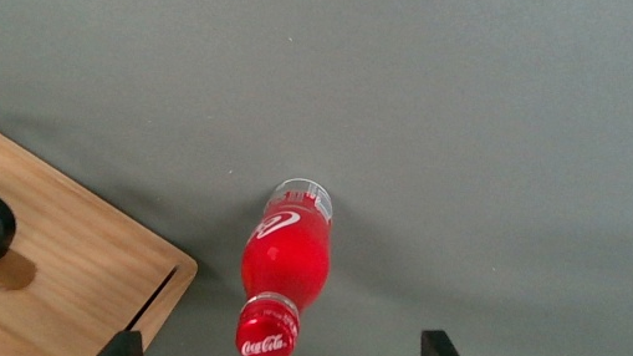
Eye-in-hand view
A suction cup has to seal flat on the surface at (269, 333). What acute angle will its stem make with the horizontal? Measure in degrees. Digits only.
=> 67
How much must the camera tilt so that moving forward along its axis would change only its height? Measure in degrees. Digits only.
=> 16
